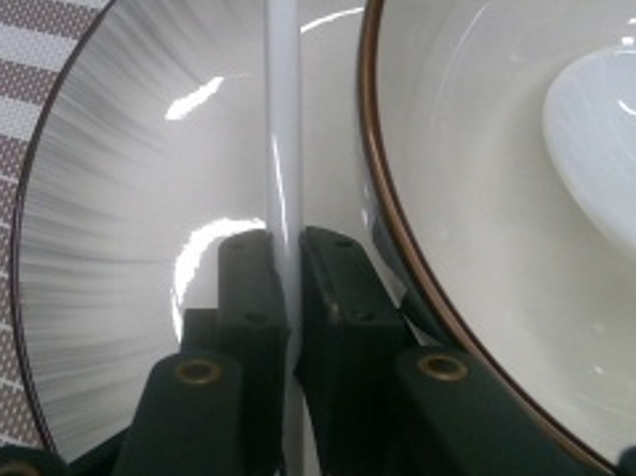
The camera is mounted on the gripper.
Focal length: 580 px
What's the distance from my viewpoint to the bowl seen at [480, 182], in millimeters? 130 millimeters
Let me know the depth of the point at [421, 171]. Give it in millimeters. 125 millimeters
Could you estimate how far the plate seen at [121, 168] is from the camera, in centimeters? 13.5 centimeters
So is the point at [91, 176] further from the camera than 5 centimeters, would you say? yes
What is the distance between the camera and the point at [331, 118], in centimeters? 14.9 centimeters
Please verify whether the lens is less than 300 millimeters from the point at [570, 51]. yes
